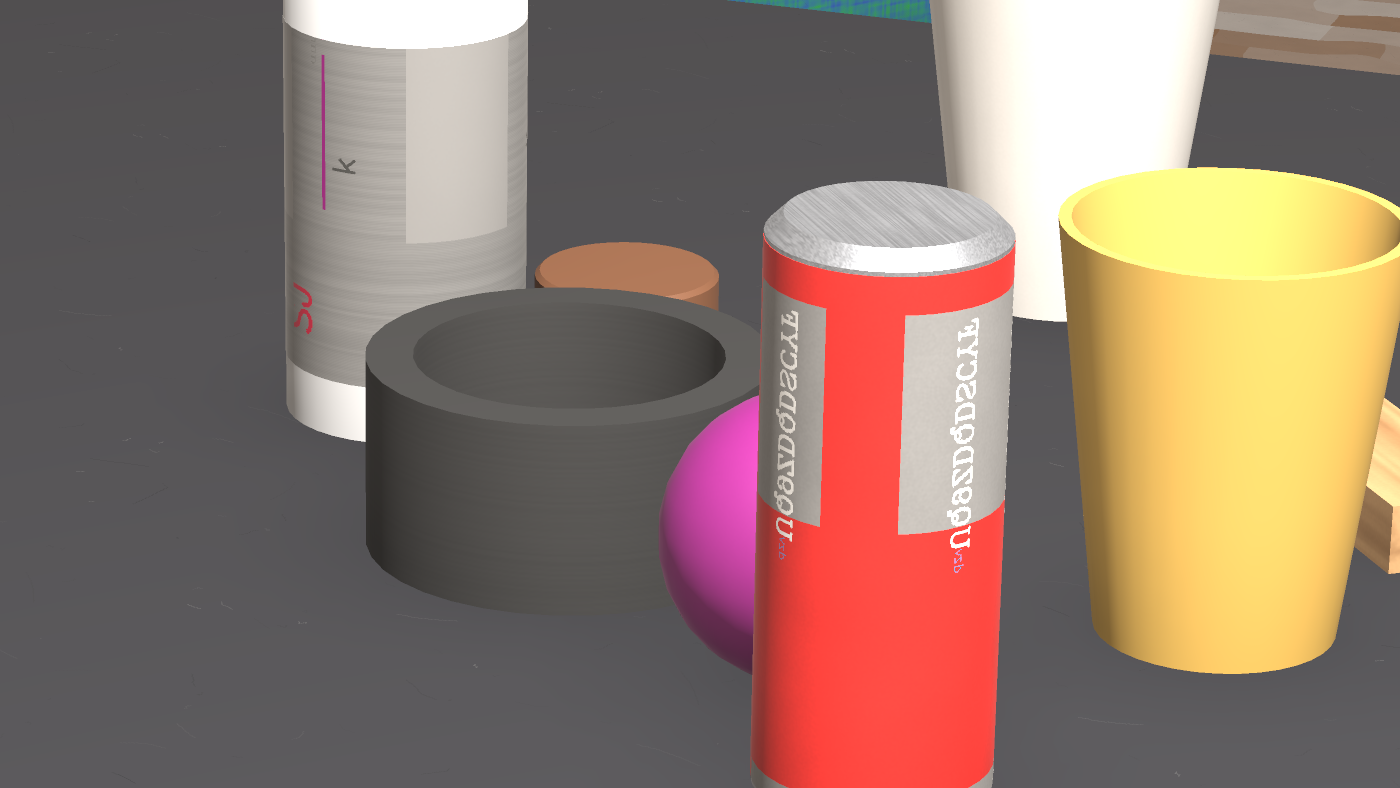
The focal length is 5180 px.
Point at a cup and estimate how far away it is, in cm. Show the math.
Location: (1226, 405)
Opposite edges: (1229, 168), (1229, 673)
Size in pixels = 673 − 168 = 505 px
Actual size ≈ 12.2 cm
Depth = focal length × actual size ÷ size in pixels = 5180 × 12.2 ÷ 505 = 125.1 cm
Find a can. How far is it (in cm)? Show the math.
Location: (880, 488)
Opposite edges: (757, 482), (1004, 488)
Size in pixels = √((1004 − 757)² + (488 − 482)²) = 247 px
Actual size ≈ 5.2 cm
Depth = focal length × actual size ÷ size in pixels = 5180 × 5.2 ÷ 247 = 109.1 cm
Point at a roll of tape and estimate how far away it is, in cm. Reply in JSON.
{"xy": [538, 470], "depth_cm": 121.4}
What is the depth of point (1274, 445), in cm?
117.5
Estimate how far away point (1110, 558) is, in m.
1.204
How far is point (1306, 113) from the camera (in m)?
1.618
